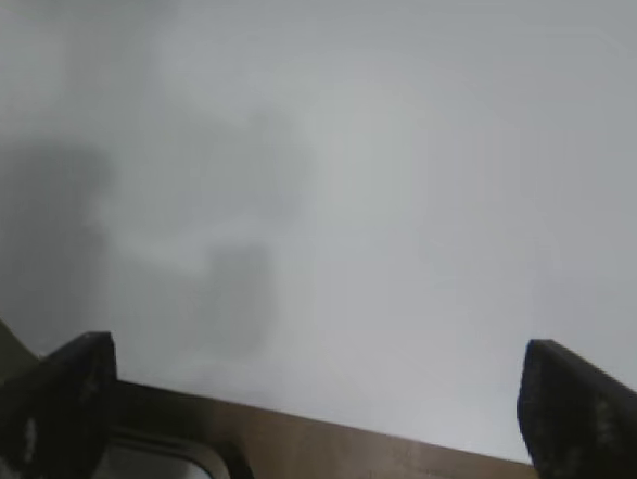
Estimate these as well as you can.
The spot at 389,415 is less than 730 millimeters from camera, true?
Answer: yes
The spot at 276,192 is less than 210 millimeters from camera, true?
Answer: no
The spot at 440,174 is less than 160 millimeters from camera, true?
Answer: no
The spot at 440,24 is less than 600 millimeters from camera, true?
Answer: yes
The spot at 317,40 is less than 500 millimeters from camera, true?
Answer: yes
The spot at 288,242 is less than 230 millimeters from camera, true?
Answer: no
